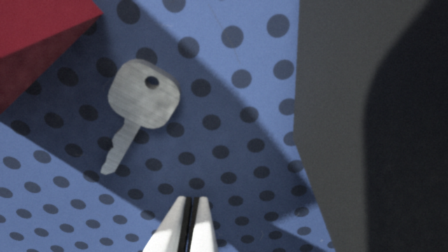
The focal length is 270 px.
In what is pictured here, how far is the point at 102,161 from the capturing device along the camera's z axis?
0.302ft

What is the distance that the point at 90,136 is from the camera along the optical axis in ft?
0.28

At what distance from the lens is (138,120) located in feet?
0.26

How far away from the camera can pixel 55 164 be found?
0.305 ft

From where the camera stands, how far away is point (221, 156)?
90 mm

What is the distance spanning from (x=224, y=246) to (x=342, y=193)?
0.276 feet

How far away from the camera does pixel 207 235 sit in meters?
0.07

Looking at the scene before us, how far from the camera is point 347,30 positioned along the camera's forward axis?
0.04m

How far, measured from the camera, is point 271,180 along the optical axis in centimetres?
9.6

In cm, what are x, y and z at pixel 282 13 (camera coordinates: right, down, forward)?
(1.5, -2.8, 6.7)

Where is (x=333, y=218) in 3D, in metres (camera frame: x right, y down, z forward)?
(0.021, 0.018, 0.052)

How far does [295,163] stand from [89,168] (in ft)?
0.24

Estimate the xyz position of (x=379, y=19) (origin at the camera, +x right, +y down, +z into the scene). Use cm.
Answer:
(1.8, -1.2, 3.0)

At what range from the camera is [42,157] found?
3.59 inches
